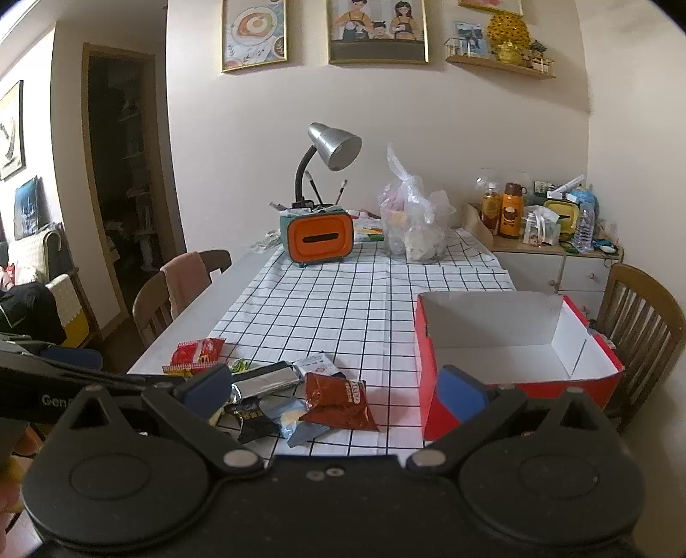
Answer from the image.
How much distance separates the camera from pixel <77, 280> in centimeters?

157.2 cm

Report the depth value at pixel <575, 295>. Use centimeters.

94.0 cm

Checking: how far is pixel <104, 174> from pixel <77, 280> in centimeters?

171.1 cm

Pixel <427, 111> is further than pixel <157, 372> by how much in centimeters?

54.2 cm

How long would a straight line from pixel <465, 134> to pixel <534, 207> be in centimeters?

39.0 cm

Camera-to-pixel <104, 174> range in centimeters?

254.2 cm

